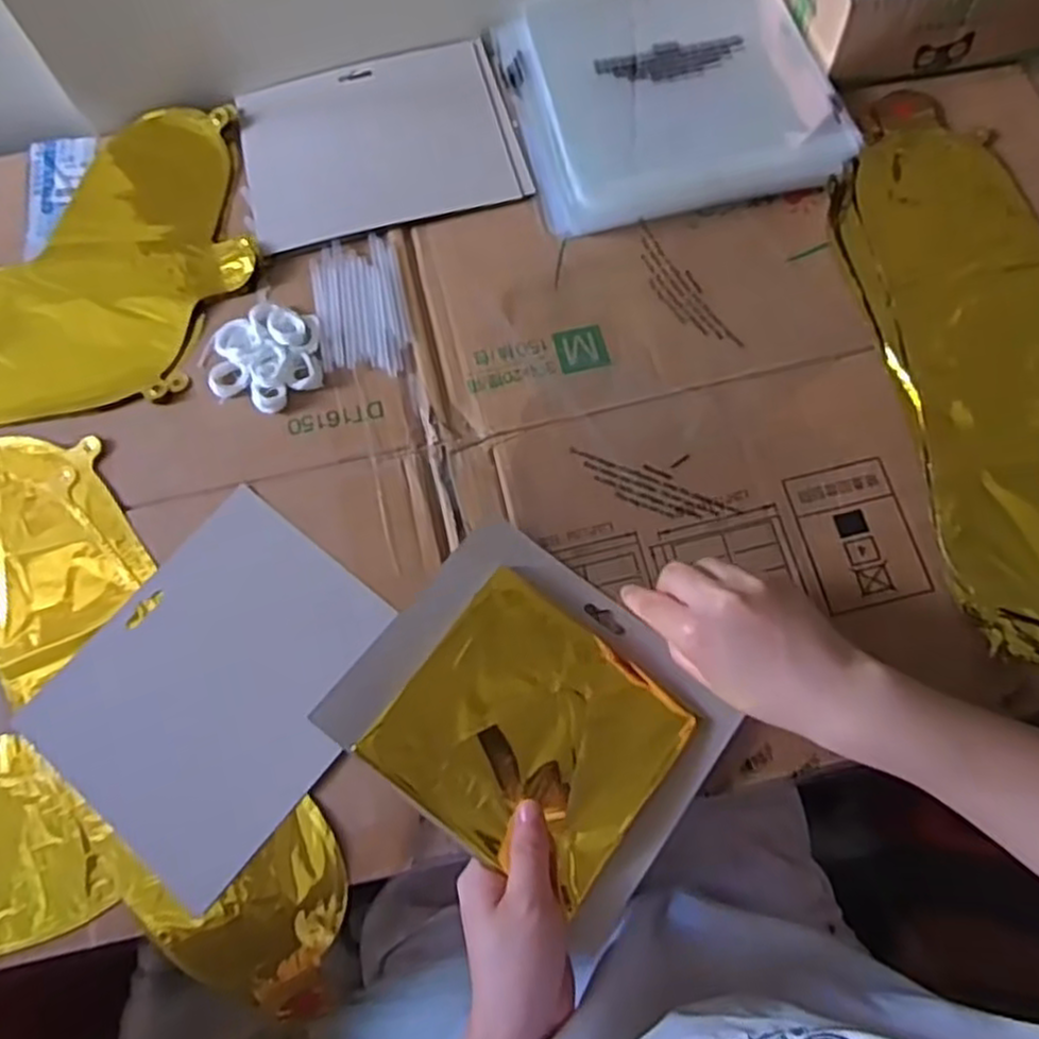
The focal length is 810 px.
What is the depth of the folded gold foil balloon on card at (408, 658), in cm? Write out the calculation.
Edge pixels: (399, 614), (662, 849)
True size ≈ 20.0 cm
Size in the image = √((662 − 399)² + (849 − 614)²) = 353 px
Depth = focal length × true size / size in the image = 810 × 20.0 / 353 = 45.9 cm
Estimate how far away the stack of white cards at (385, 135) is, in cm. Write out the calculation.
Edge pixels: (246, 182), (512, 124)
True size ≈ 20.8 cm
Size in the image = √((512 − 246)² + (182 − 124)²) = 272 px
Depth = focal length × true size / size in the image = 810 × 20.8 / 272 = 61.9 cm
